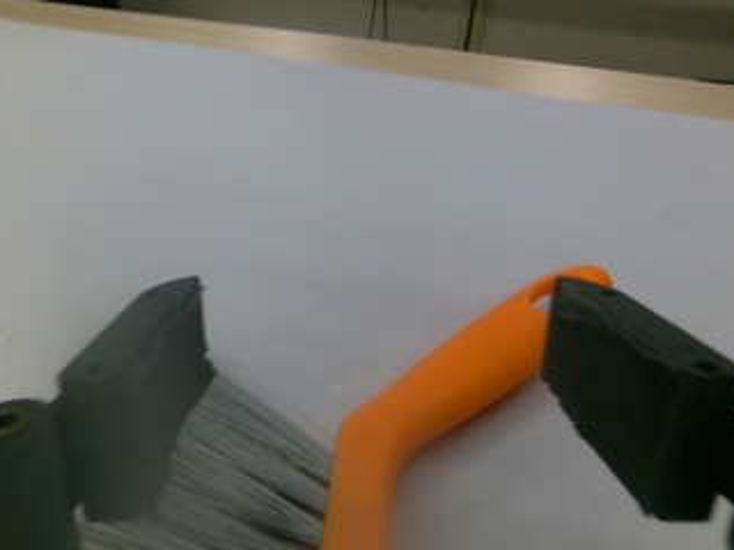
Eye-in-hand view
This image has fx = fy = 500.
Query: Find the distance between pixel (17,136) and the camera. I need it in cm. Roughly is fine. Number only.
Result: 27
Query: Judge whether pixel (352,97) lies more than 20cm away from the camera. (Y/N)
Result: Y
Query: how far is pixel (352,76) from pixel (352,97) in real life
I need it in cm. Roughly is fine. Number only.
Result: 3
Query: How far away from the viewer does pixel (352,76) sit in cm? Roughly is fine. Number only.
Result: 32
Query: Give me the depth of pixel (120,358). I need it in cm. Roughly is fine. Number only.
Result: 7
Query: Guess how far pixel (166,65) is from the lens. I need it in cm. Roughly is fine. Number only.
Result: 33
